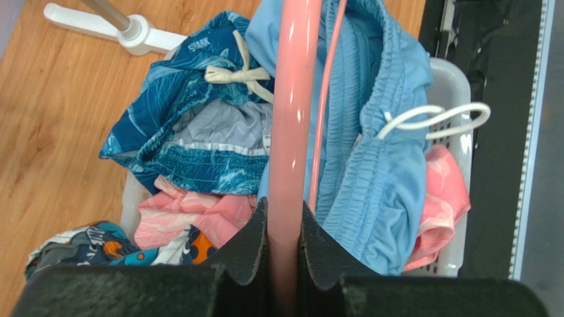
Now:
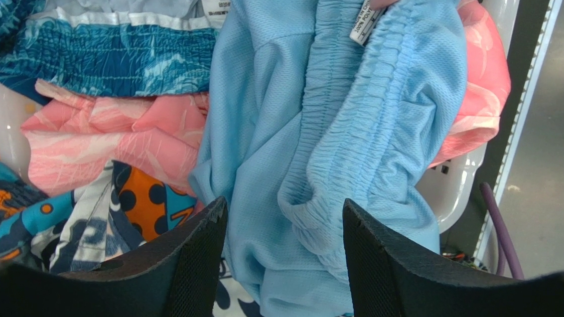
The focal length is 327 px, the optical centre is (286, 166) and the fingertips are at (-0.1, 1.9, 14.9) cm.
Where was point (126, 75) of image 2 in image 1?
[208, 179]
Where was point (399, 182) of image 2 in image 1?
[379, 263]
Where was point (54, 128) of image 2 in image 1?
[157, 209]
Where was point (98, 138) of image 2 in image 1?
[183, 215]
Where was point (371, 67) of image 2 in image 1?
[351, 181]
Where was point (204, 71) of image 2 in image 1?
[257, 181]
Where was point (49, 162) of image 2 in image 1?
[149, 228]
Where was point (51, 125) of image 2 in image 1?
[155, 207]
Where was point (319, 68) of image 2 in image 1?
[327, 182]
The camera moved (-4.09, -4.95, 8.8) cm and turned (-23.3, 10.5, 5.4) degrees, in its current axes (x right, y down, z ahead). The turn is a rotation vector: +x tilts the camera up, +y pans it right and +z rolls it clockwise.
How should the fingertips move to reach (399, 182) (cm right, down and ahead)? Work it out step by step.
In image 1: (379, 263)
Lens distortion: small
Without the rotation = (379, 263) rotated by (23.3, -10.5, -5.4) degrees = (316, 120)
Disparity in x = 316 − 399 = -83 px
Pixels from centre = 316 − 286 = 30 px
Depth = (focal length × move right − pixels from centre × move ahead) / disparity = (327 × (-4.09) − 30 × 8.8) / (-83) = (-1337.43 − 264) / (-83) = -1601.43 / (-83) = 19.3 cm
Right of the camera = (x − centre x) × depth / focal length = (399 − 286) × 19.3 / 327 = 6.7 cm
Down from the camera = (y − centre y) × depth / focal length = (182 − 166) × 19.3 / 327 = 0.9 cm
Offset = (right, down, depth) − fingertips = (6.7, 0.9, 19.3) − (-0.1, 1.9, 14.9) = (6.8, -1.0, 4.4) cm
Is that point where the fingertips would close? no
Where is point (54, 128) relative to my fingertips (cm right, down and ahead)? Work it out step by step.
In image 1: (157, 209)
Lens distortion: small
Without the rotation = (157, 209) rotated by (23.3, -10.5, -5.4) degrees = (75, 88)
Disparity in y = 88 − 128 = -40 px
Pixels from centre = 88 − 166 = -78 px
Depth = (focal length × move down − pixels from centre × move ahead) / disparity = (327 × (-4.95) − (-78) × 8.8) / (-40) = (-1618.65 − (-686.4)) / (-40) = -932.25 / (-40) = 23.3 cm
Right of the camera ≈ -16.7 cm
Down from the camera ≈ -2.7 cm
Offset = (right, down, depth) − fingertips = (-16.7, -2.7, 23.3) − (-0.1, 1.9, 14.9) = (-16.6, -4.6, 8.4) cm
Is that point where the fingertips would close? no
